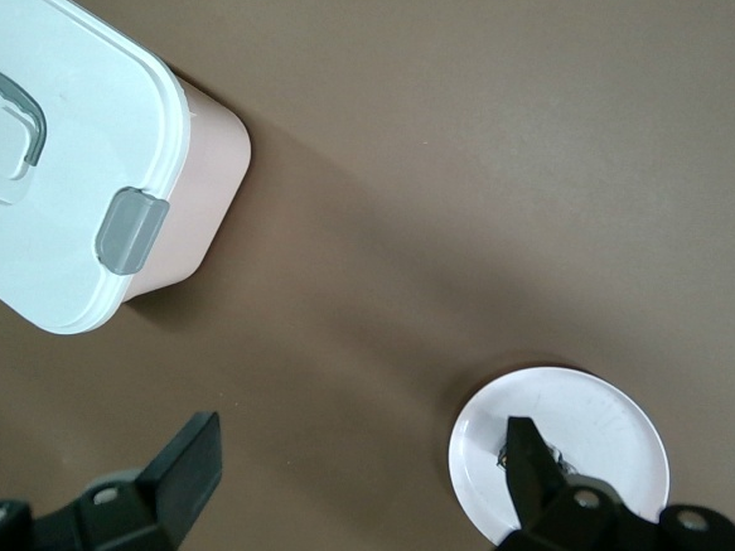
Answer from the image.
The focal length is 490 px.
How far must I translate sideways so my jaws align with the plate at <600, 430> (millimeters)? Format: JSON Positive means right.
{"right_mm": 187}

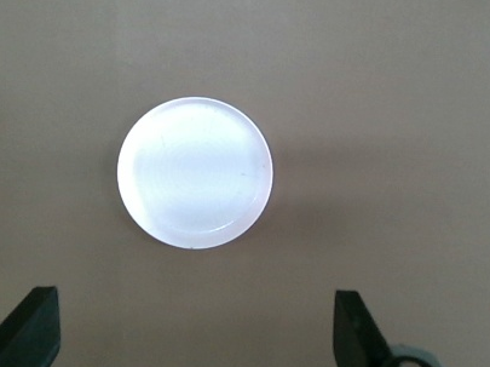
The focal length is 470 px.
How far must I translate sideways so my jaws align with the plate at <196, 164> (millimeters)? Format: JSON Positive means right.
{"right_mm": -30}

